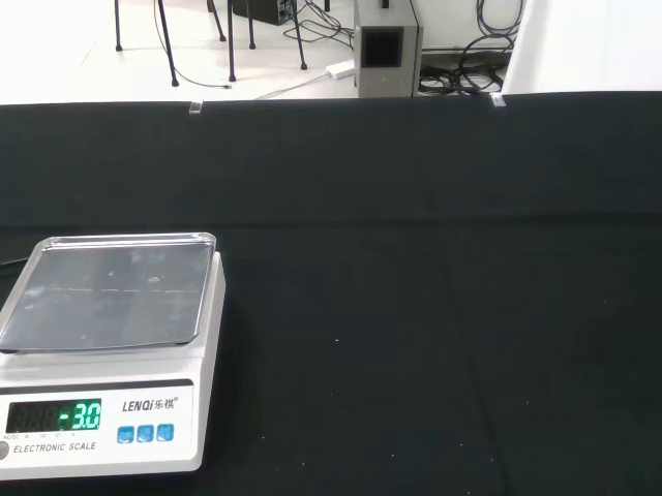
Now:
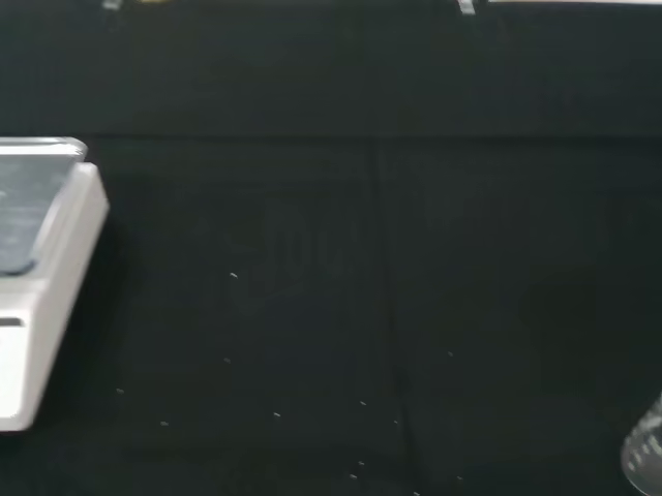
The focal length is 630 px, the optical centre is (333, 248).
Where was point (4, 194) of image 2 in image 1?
[158, 280]
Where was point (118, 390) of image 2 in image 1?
[263, 436]
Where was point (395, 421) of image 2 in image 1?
[492, 458]
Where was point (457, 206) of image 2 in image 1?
[518, 277]
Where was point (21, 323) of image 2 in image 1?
[190, 383]
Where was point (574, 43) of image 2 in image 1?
[599, 132]
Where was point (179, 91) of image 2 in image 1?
[269, 185]
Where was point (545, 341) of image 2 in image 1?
[607, 390]
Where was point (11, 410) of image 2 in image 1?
[191, 453]
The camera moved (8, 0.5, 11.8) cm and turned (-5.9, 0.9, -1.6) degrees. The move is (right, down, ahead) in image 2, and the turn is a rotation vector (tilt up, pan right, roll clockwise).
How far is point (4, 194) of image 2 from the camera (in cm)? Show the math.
Same point in image 1: (158, 280)
Lens distortion: small
With the camera's turn undone = (158, 280) rotated by (5.9, -0.9, 1.6) degrees = (147, 210)
Disparity in x = 147 - 4 = 143 px
Pixels from centre = 147 - 333 = -186 px
Depth = (focal length · move right - pixels from centre · move ahead) / disparity = (630 · 8 - (-186) · 11.8) / 143 = (5040 - (-2194.8)) / 143 = 7234.8 / 143 = 50.6 cm
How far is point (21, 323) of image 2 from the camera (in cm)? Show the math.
Same point in image 1: (190, 383)
Lens distortion: small
With the camera's turn undone = (190, 383) rotated by (5.9, -0.9, 1.6) degrees = (179, 313)
Disparity in x = 179 - 21 = 158 px
Pixels from centre = 179 - 333 = -154 px
Depth = (focal length · move right - pixels from centre · move ahead) / disparity = (630 · 8 - (-154) · 11.8) / 158 = (5040 - (-1817.2)) / 158 = 6857.2 / 158 = 43.4 cm
